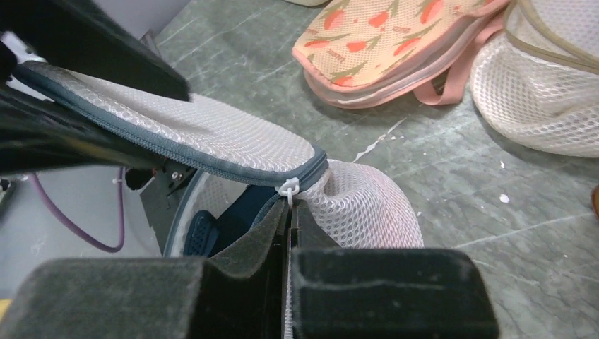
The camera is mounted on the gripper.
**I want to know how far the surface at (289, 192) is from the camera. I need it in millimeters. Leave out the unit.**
136

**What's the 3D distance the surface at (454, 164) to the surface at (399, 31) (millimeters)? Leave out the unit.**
158

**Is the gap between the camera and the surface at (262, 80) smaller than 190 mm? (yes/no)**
No.

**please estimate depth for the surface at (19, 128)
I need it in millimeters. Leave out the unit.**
104

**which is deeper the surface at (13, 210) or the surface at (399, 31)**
surface at (13, 210)

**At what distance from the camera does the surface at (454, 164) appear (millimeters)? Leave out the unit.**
278

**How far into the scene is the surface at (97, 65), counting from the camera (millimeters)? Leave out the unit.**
134

